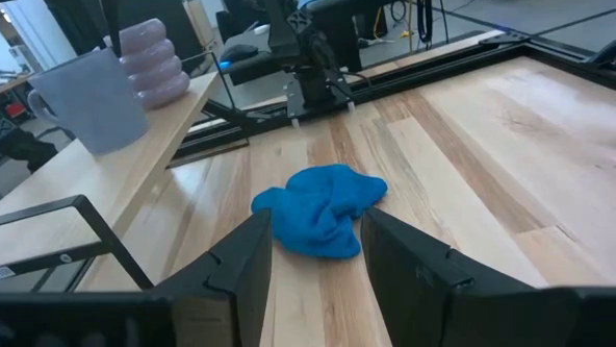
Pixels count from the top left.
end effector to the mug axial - 24.5cm
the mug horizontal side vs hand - Left
